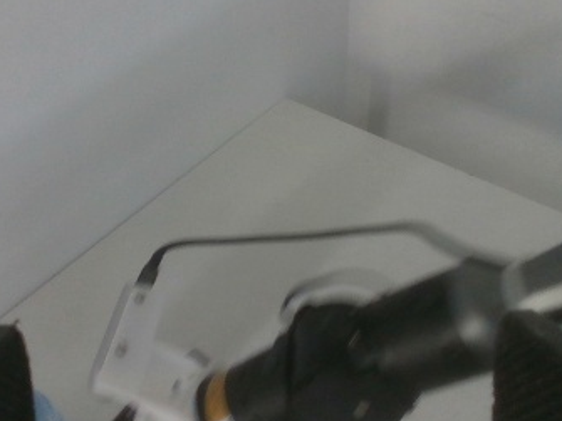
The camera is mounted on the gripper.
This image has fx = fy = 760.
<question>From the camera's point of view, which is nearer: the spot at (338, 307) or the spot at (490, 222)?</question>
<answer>spot at (338, 307)</answer>
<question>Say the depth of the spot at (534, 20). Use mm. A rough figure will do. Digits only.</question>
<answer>865</answer>
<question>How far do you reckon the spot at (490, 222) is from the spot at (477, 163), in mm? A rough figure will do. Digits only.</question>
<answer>270</answer>
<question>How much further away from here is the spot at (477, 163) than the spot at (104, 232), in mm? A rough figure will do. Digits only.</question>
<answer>244</answer>
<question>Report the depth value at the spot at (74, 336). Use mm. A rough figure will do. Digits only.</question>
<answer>725</answer>
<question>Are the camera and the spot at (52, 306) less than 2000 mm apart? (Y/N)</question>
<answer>Y</answer>
